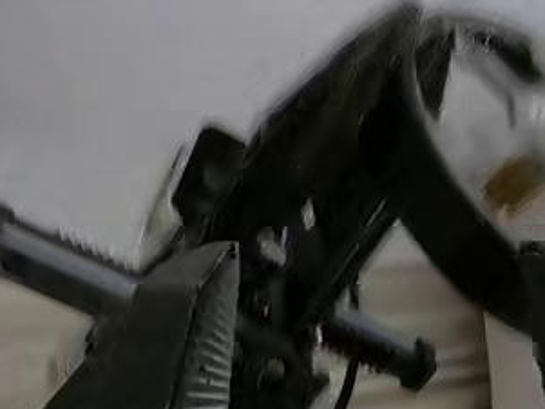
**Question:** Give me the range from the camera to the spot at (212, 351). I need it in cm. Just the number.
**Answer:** 8.3

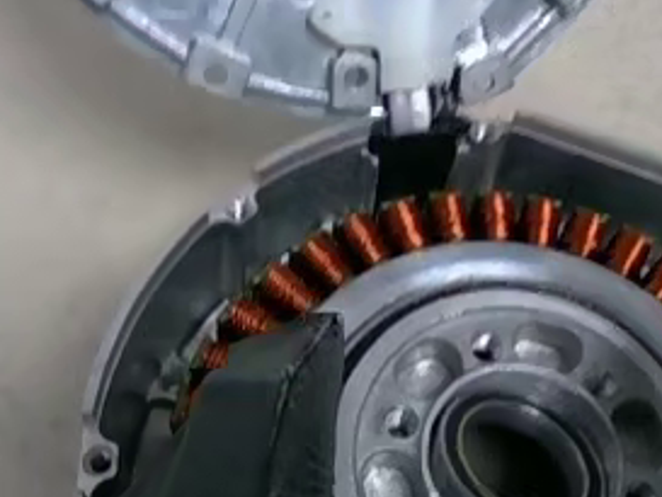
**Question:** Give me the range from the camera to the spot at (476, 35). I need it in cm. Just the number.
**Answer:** 11.9

